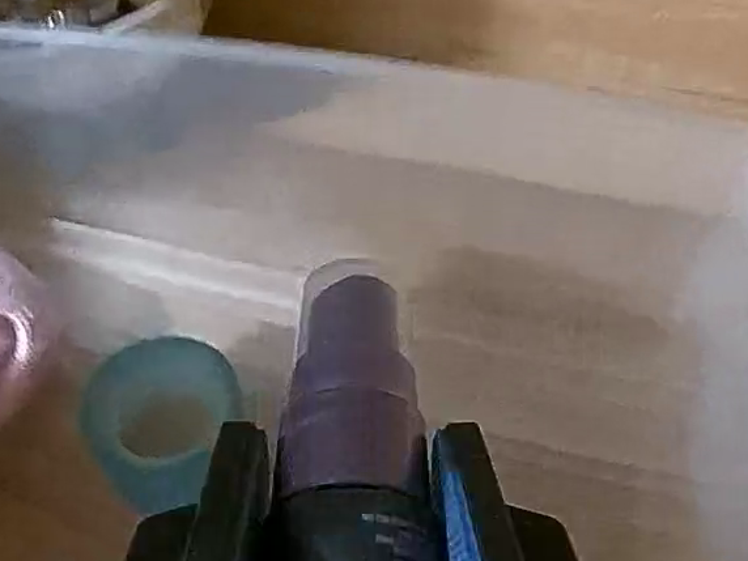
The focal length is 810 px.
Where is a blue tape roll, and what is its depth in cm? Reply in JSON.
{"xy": [143, 390], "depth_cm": 18.5}
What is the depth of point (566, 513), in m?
0.18
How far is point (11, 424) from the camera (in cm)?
20.0
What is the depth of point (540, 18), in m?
0.28
